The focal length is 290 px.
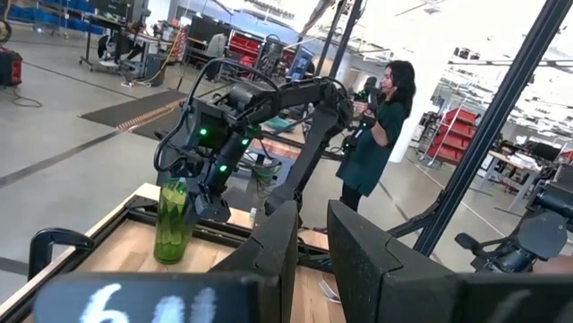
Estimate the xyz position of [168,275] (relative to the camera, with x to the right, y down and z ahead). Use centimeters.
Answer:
(-1.5, 1.4, 3.5)

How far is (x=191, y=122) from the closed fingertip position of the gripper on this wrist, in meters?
0.371

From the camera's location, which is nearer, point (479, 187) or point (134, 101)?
point (134, 101)

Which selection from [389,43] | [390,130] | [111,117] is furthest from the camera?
[389,43]

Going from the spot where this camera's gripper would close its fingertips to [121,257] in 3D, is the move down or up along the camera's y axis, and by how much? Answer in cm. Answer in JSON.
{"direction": "down", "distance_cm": 17.0}

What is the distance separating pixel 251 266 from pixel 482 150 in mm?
740

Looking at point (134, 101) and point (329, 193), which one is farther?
point (134, 101)

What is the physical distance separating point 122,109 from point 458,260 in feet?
15.492

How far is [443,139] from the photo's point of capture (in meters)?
5.352

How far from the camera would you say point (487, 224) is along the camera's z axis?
13.658ft

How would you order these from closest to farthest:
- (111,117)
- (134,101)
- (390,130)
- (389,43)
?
(390,130)
(111,117)
(134,101)
(389,43)

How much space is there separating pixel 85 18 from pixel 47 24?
35.83 inches

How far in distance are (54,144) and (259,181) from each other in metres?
1.941

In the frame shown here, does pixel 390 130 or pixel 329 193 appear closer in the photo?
pixel 390 130

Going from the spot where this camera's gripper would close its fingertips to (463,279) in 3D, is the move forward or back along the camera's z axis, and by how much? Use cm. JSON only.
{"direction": "back", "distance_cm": 7.3}

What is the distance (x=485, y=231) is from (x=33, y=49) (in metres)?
7.747

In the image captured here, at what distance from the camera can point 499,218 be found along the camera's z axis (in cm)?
459.4

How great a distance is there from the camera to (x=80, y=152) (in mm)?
2677

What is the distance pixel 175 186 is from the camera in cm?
57.1

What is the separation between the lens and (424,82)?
5.099m

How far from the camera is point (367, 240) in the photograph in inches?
2.87

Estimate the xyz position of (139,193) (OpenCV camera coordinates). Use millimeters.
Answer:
(-406, 79, 785)

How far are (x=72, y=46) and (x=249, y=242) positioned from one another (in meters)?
7.680

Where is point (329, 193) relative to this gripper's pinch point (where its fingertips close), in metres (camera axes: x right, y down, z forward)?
(0.480, 0.326, 3.335)

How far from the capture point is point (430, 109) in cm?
551.3

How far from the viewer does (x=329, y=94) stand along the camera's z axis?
2.033ft

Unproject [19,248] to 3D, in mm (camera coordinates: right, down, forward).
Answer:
(-1434, 451, 1529)
